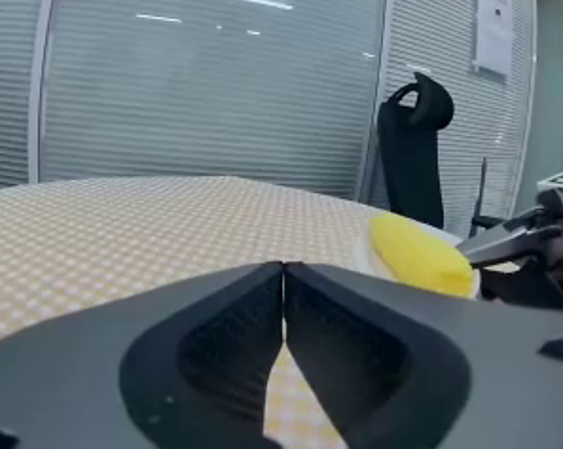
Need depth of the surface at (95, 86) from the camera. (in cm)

62.5 cm

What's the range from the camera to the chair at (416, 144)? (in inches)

31.2 in

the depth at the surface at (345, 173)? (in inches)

38.6 in

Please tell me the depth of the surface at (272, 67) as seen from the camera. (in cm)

74.7 cm

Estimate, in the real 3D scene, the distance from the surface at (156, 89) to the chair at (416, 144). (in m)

0.774 m

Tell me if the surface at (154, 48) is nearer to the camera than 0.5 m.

no

